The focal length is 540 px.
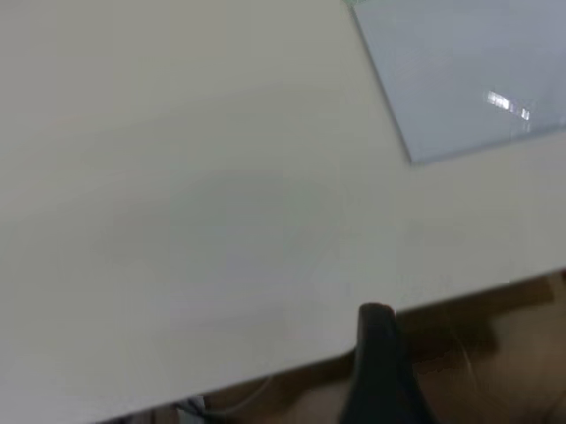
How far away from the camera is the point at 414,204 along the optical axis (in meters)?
0.536

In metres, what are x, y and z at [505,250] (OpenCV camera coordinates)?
(0.205, 0.030, 0.517)

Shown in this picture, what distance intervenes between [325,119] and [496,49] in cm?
20.8

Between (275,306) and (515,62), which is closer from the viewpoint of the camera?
(275,306)

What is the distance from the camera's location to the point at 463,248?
519 mm

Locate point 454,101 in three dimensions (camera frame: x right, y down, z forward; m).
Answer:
(0.175, -0.125, 0.577)

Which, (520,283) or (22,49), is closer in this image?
(520,283)

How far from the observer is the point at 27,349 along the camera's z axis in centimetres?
49.1

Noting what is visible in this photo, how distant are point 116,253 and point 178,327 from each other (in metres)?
0.096

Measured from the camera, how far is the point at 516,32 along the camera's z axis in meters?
0.610

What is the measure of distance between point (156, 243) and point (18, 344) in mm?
150

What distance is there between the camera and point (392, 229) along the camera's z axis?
1.730 feet

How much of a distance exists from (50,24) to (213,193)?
11.17 inches

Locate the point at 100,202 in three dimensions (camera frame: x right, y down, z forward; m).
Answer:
(-0.187, -0.016, 0.541)

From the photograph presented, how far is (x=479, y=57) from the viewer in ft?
1.955

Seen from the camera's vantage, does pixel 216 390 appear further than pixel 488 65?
No

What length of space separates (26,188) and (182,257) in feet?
0.576

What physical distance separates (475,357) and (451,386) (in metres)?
0.091

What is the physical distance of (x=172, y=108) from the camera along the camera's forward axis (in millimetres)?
578

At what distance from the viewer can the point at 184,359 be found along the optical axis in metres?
0.485

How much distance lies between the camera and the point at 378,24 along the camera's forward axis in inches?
24.09
